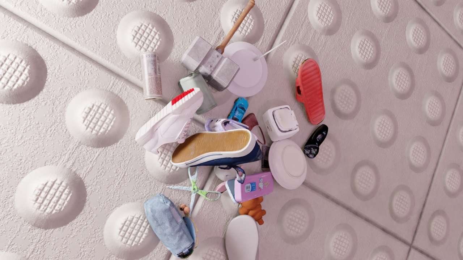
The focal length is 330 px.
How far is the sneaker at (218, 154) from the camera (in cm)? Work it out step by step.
Edges: (184, 141), (260, 159)
Real size parallel to the image plane ≈ 22.5 cm
Size in the image = sqrt((260 - 184)^2 + (159 - 141)^2) = 78 px
Distance = focal length * real size / size in the image = 330 * 22.5 / 78 = 95.2 cm
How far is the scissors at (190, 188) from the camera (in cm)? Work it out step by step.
Edges: (188, 167), (214, 201)
Real size parallel to the image plane ≈ 13.1 cm
Size in the image = sqrt((214 - 188)^2 + (201 - 167)^2) = 43 px
Distance = focal length * real size / size in the image = 330 * 13.1 / 43 = 100.5 cm
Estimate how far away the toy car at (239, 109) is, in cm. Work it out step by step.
Edges: (243, 97), (233, 120)
Real size parallel to the image plane ≈ 8.1 cm
Size in the image = sqrt((243 - 233)^2 + (120 - 97)^2) = 25 px
Distance = focal length * real size / size in the image = 330 * 8.1 / 25 = 106.9 cm
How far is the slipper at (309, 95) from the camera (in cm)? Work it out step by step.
Edges: (306, 58), (314, 124)
Real size parallel to the image plane ≈ 24.2 cm
Size in the image = sqrt((314 - 306)^2 + (124 - 58)^2) = 66 px
Distance = focal length * real size / size in the image = 330 * 24.2 / 66 = 121.0 cm
